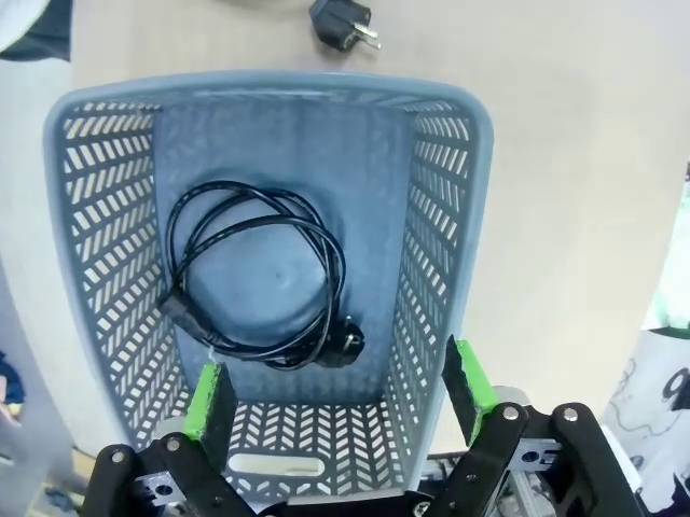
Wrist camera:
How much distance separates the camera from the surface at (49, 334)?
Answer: The camera is 139.8 centimeters from the surface at (49, 334).
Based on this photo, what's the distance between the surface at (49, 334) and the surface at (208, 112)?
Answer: Close to 174.7 centimeters.
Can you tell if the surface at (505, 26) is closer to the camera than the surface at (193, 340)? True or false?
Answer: True
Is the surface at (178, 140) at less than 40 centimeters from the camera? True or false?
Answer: True
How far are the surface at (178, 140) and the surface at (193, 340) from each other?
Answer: I'd say 18.3 centimeters.
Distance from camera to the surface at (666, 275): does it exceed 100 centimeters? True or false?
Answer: False
